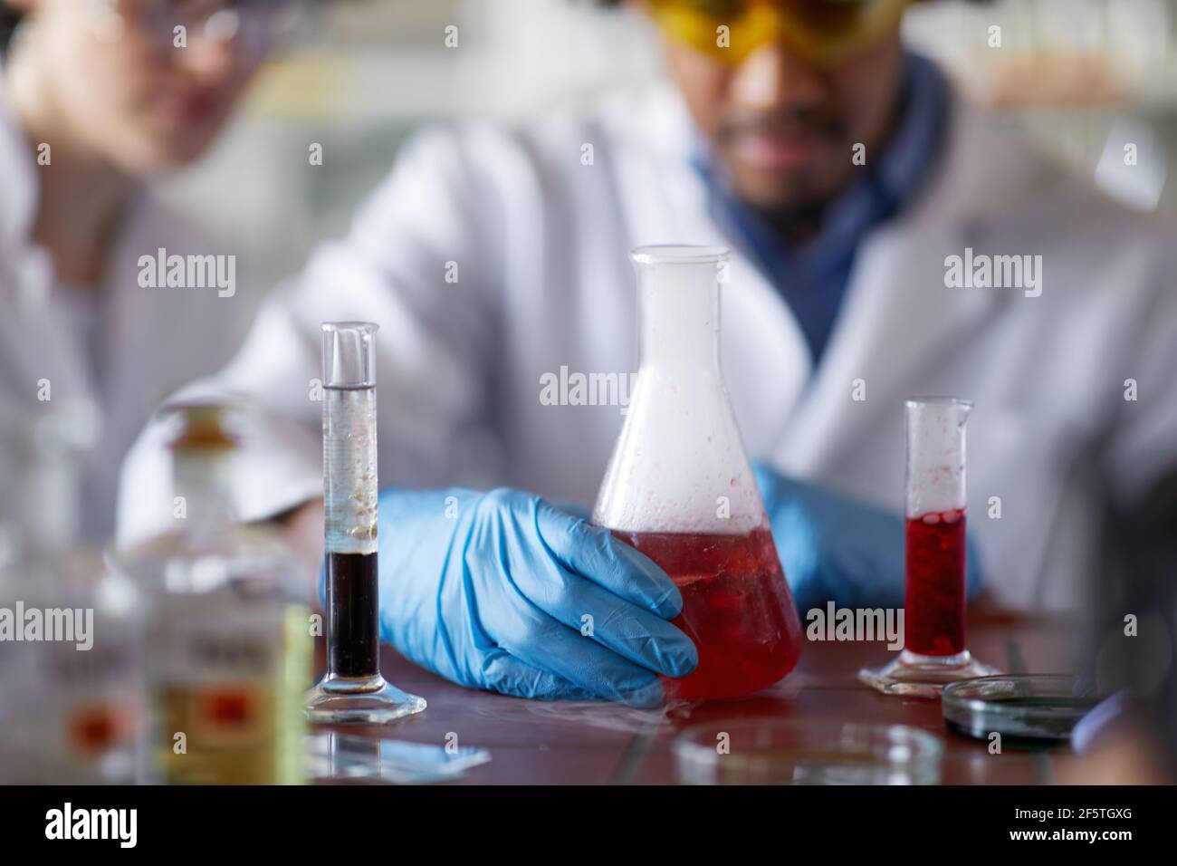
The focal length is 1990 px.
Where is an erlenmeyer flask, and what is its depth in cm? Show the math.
Location: (699, 486)
Endpoints: (654, 246), (738, 696)
Apparent span = √((738 - 654)² + (696 - 246)²) = 458 px
True span ≈ 17.2 cm
Distance from the camera = focal length · true span / apparent span = 1990 · 17.2 / 458 = 74.7 cm
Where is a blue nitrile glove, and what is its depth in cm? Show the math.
Location: (525, 599)
Endpoints: (381, 547), (697, 660)
Apparent span = √((697 - 381)² + (660 - 547)²) = 336 px
True span ≈ 12.9 cm
Distance from the camera = focal length · true span / apparent span = 1990 · 12.9 / 336 = 76.4 cm
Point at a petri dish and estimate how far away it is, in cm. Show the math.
Location: (807, 752)
Endpoints: (674, 752), (941, 755)
Apparent span = √((941 - 674)² + (755 - 752)²) = 267 px
True span ≈ 8.9 cm
Distance from the camera = focal length · true span / apparent span = 1990 · 8.9 / 267 = 66.3 cm
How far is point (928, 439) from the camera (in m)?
0.763
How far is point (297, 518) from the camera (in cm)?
102.0
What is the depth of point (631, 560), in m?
0.737
